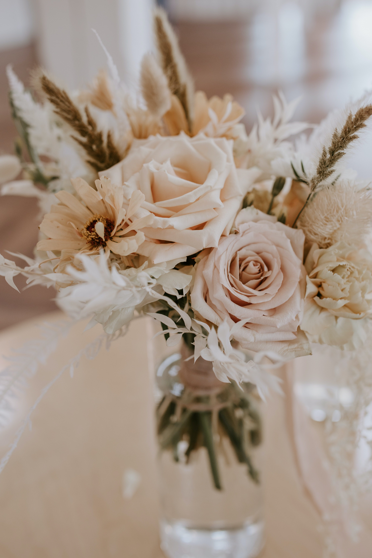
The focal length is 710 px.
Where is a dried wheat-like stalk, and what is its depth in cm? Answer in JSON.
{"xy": [174, 62], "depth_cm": 51.4}
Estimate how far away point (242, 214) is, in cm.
45.0
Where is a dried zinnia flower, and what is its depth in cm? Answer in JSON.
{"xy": [94, 221], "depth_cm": 43.1}
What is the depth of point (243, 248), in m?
0.440
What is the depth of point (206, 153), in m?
0.455
